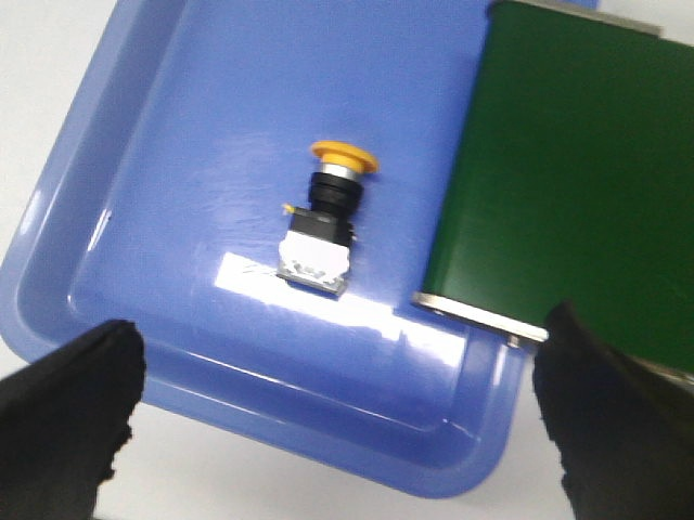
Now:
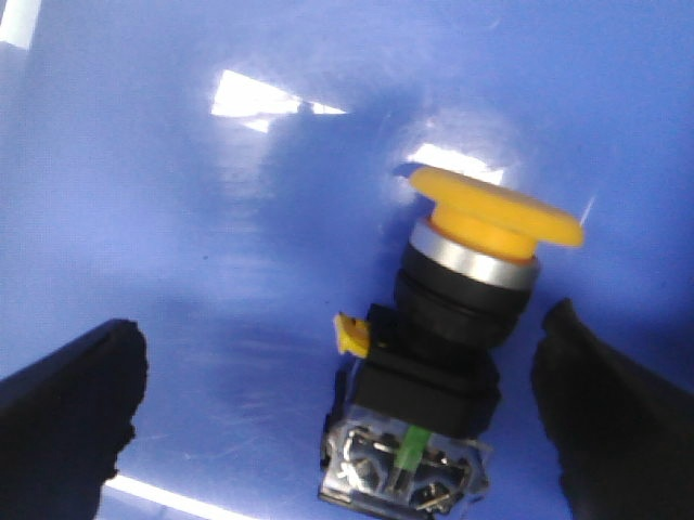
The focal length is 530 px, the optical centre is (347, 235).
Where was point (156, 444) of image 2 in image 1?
[195, 292]
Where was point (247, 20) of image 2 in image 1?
[251, 102]
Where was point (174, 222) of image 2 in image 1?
[213, 183]
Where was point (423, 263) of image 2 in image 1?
[318, 175]
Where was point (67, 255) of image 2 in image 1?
[163, 199]
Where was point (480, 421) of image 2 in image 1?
[344, 238]
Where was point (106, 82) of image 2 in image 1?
[190, 127]
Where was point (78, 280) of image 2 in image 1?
[166, 210]
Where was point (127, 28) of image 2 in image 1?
[201, 106]
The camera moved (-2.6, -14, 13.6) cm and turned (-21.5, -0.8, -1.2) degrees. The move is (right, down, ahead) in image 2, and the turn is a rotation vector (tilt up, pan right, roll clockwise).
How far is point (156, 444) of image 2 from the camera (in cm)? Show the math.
Same point in image 1: (195, 292)
Lens distortion: small
Without the rotation = (195, 292) rotated by (21.5, 0.8, 1.2) degrees = (199, 86)
Parallax in y = 86 - 444 = -358 px
Pixels from centre = 86 - 235 = -149 px
Depth = (focal length * move down - pixels from centre * move ahead) / parallax = (530 * (-14) - (-149) * 13.6) / (-358) = (-7420 - (-2026.4)) / (-358) = -5393.6 / (-358) = 15.1 cm
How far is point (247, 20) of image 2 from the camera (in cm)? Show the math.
Same point in image 1: (251, 102)
Lens distortion: small
Without the rotation = (251, 102) rotated by (21.5, 0.8, 1.2) degrees = (247, -146)
Parallax in y = -146 - 20 = -166 px
Pixels from centre = -146 - 235 = -381 px
Depth = (focal length * move down - pixels from centre * move ahead) / parallax = (530 * (-14) - (-381) * 13.6) / (-166) = (-7420 - (-5181.6)) / (-166) = -2238.4 / (-166) = 13.5 cm
